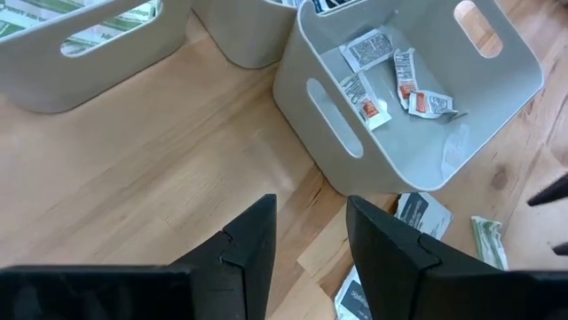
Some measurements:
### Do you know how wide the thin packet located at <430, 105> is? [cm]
roughly 3 cm

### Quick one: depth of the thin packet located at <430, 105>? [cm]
29 cm from the camera.

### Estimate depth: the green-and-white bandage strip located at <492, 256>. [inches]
11 in, roughly.

